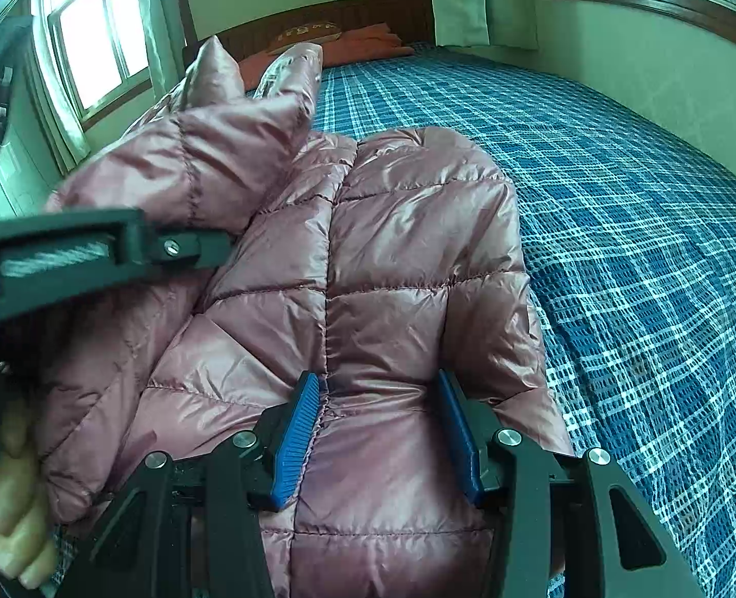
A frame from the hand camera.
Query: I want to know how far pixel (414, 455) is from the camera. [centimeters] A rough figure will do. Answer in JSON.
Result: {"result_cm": 9}
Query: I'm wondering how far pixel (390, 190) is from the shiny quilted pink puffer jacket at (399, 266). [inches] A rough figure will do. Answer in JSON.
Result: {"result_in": 2}
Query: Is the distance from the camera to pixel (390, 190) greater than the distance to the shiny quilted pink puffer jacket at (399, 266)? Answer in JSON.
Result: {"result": true}
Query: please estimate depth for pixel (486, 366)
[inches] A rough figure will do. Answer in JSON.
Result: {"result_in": 4}
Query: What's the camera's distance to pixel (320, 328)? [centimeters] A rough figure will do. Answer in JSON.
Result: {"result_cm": 12}
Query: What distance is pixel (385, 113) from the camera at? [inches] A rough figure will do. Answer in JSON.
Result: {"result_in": 16}
